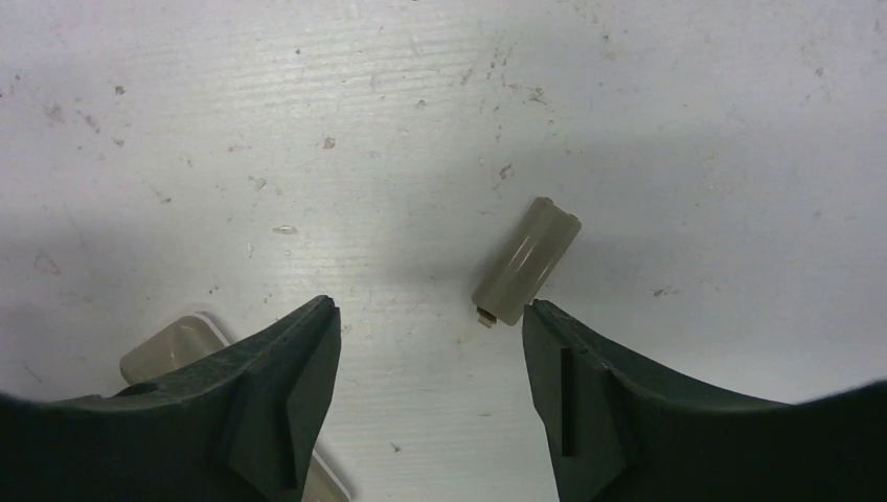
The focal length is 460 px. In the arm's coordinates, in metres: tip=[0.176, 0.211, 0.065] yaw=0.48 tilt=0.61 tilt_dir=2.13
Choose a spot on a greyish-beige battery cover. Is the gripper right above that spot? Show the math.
Greyish-beige battery cover: pixel (533, 250)
Spot straight below the gripper: (440, 255)
Offset right in the picture ≈ 0.042 m
Offset up in the picture ≈ 0.004 m
Picture right, in the arm's axes = (cos(yaw), sin(yaw)) = (cos(0.48), sin(0.48)) = (0.887, 0.462)
Picture up, in the arm's axes = (-sin(yaw), cos(yaw)) = (-0.462, 0.887)
Move = offset right · picture right + offset up · picture up = 0.042 · (0.887, 0.462) + 0.004 · (-0.462, 0.887) = (0.035, 0.023) m
Goal = tip + move = (0.176, 0.211) + (0.035, 0.023) = (0.211, 0.234) m
Distance to move = √(0.035² + 0.023²) = 0.042 m
Lined up (within 0.02 m)? 0.042 ≥ 0.02, so no
